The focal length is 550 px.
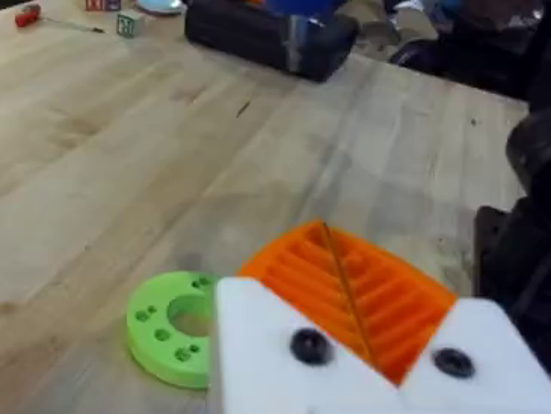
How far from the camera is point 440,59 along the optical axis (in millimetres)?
1847

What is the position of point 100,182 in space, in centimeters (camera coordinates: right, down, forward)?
(-16.1, -2.3, 49.1)

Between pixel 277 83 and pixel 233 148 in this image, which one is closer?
pixel 233 148

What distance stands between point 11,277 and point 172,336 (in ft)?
0.429

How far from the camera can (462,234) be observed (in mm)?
572

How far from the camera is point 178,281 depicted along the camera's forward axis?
38.2cm

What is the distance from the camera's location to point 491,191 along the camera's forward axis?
666 mm

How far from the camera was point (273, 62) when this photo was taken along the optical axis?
0.811 metres

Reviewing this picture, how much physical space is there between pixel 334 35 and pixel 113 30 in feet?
1.085

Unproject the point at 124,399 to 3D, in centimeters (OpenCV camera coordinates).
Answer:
(-9.0, 11.5, 31.7)

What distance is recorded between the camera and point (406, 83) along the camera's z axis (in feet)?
2.953

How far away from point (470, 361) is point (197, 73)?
68.5cm

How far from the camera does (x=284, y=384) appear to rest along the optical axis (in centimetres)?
10.1

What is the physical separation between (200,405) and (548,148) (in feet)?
0.951

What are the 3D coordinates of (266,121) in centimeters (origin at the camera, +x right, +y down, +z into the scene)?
(-1.2, -10.4, 67.7)

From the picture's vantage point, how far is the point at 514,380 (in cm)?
11.0

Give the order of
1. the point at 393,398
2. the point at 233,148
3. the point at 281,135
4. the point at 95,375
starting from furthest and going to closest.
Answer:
the point at 281,135 > the point at 233,148 > the point at 95,375 > the point at 393,398

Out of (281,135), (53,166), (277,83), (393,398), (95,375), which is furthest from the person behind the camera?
(277,83)

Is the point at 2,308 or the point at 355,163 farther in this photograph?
the point at 355,163

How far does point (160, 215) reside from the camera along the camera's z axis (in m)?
0.473

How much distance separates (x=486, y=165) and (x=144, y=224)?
1.498 feet

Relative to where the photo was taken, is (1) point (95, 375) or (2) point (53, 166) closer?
(1) point (95, 375)

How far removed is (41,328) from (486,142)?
0.636 m
